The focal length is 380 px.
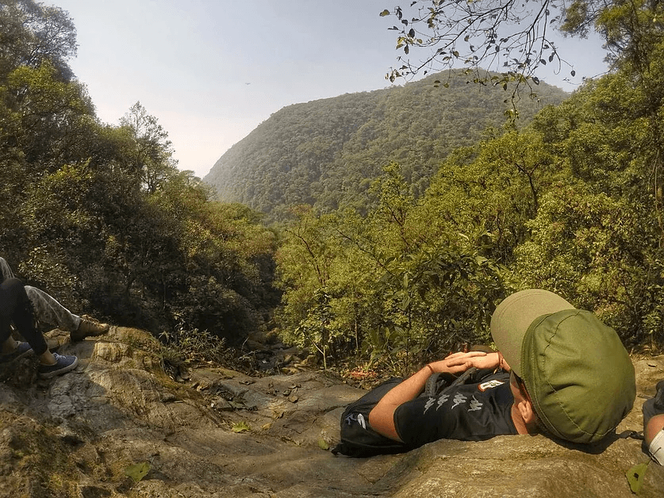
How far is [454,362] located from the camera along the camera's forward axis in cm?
221

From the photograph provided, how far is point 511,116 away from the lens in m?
3.92

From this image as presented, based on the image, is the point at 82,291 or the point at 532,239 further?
the point at 82,291

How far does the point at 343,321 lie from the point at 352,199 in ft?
200

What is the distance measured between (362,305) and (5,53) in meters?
23.1

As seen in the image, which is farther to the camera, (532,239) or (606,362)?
(532,239)

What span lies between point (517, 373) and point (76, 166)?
20631 mm

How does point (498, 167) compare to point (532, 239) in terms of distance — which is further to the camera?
point (498, 167)

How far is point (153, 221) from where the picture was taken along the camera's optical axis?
19.1m

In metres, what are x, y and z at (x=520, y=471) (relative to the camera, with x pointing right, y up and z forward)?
(0.74, -0.87, 1.47)

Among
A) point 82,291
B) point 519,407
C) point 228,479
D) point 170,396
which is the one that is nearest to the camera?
point 519,407

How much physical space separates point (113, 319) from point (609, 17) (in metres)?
18.0

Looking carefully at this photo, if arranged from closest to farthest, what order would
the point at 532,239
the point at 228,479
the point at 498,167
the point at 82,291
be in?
1. the point at 228,479
2. the point at 532,239
3. the point at 82,291
4. the point at 498,167

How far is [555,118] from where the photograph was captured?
2556cm

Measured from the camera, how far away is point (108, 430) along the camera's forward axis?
9.98ft

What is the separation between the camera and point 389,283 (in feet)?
14.1

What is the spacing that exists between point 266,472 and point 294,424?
2.07m

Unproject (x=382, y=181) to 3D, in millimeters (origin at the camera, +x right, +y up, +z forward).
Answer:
(2034, 2686, 15078)

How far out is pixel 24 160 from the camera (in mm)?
15617

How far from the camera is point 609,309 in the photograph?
7.25 meters

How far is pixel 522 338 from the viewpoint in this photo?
57.9 inches

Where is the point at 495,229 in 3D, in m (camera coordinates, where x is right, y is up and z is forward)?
(5.68, 0.68, 13.08)

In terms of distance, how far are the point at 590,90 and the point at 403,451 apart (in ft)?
100
